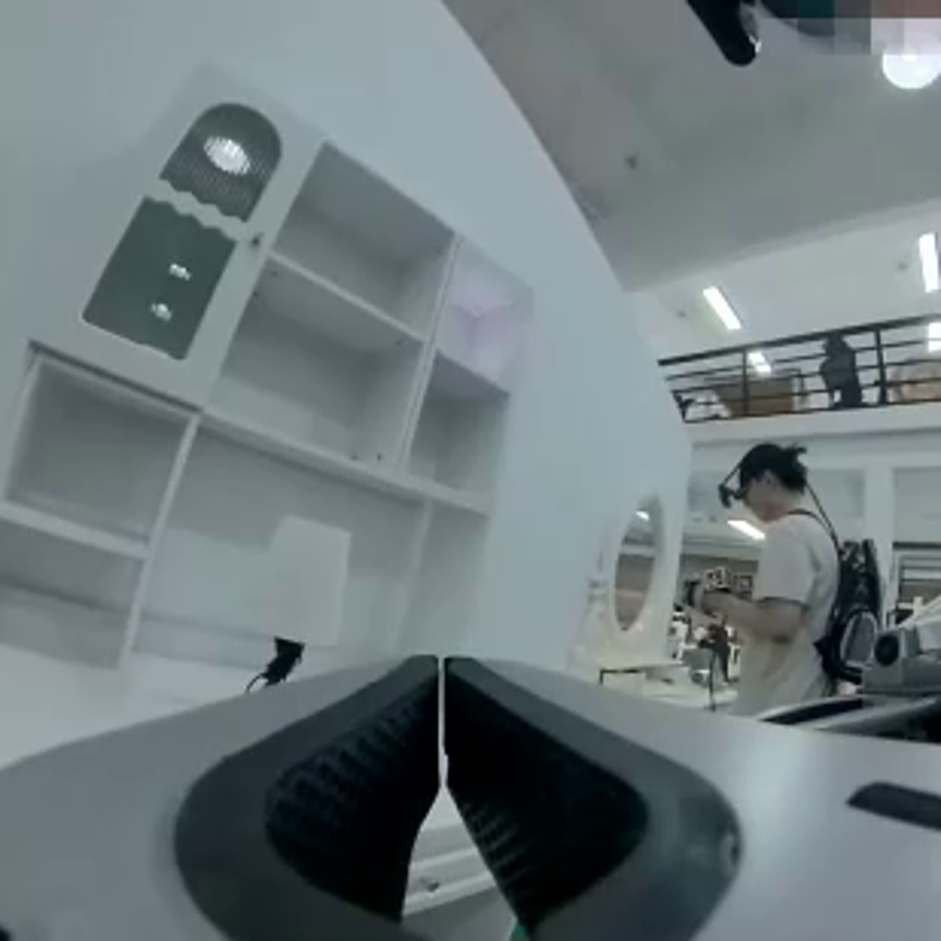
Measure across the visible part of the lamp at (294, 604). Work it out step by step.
Actual size ≈ 12.0 cm
Endpoints: (261, 601), (343, 610)
Size in pixels = sqrt((343 - 261)^2 + (610 - 601)^2) = 82 px
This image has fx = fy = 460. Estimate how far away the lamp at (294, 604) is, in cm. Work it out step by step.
Distance = focal length * actual size / size in pixels = 460 * 12.0 / 82 = 67.3 cm
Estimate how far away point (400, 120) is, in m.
1.261
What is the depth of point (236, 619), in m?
0.939
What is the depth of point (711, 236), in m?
4.483
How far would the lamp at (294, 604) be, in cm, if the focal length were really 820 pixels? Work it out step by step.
Distance = focal length * actual size / size in pixels = 820 * 12.0 / 82 = 120.0 cm
